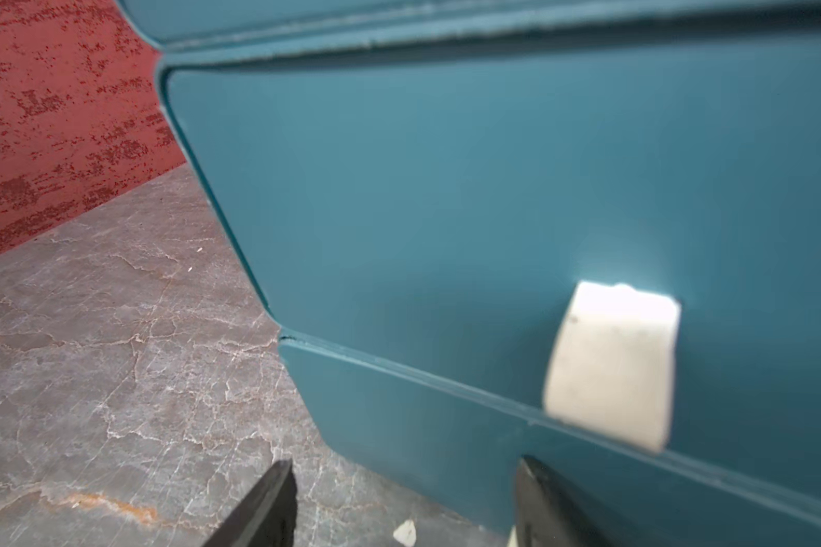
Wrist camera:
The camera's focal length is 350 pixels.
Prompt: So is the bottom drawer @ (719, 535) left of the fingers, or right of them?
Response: Right

